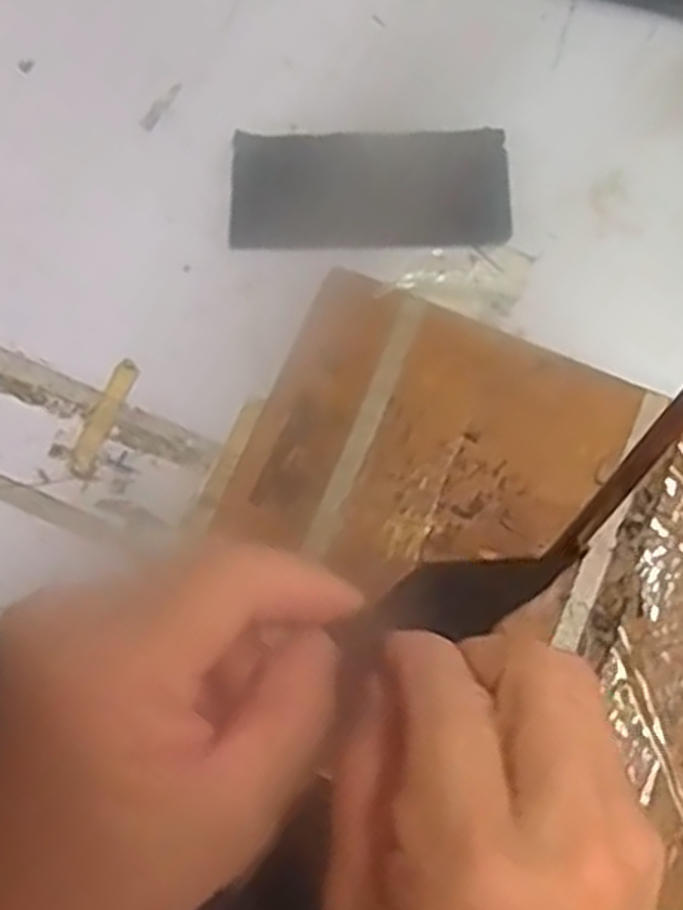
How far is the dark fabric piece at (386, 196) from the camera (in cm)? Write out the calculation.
Edges: (230, 193), (510, 187)
Actual size ≈ 11.7 cm
Size in pixels = √((510 − 230)² + (193 − 187)²) = 280 px
Focal length ≈ 1010 px
Distance from the camera = focal length × actual size ÷ size in pixels = 1010 × 11.7 ÷ 280 = 42.2 cm
